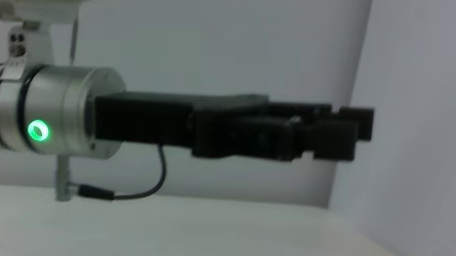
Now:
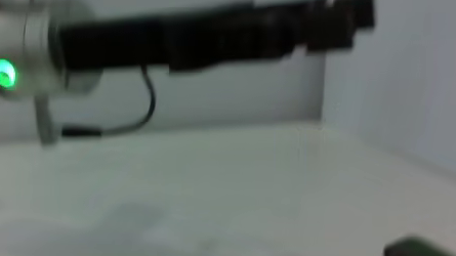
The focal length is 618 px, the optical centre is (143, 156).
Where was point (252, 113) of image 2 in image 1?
[260, 194]
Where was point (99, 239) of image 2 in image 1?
out of view
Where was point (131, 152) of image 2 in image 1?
[139, 215]
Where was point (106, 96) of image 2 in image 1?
[122, 157]
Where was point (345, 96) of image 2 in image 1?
[352, 193]
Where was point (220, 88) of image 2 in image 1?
[233, 166]
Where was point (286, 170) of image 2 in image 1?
out of view
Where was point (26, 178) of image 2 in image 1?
[35, 227]
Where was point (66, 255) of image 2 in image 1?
out of view
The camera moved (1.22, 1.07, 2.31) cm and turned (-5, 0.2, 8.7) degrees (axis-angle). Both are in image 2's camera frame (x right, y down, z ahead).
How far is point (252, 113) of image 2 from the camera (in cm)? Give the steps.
In image 1: (260, 194)
Lens distortion: small
Corrected for the turn = (260, 194) rotated by (5, -0.2, -8.7) degrees = (258, 122)
Disparity in y = 122 - 113 = 9 px, too small to triangulate
Depth by eye ~ 82.8 cm
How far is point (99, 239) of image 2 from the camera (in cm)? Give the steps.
In image 1: out of view, so can't triangulate
Depth by eye ~ 50.0 cm
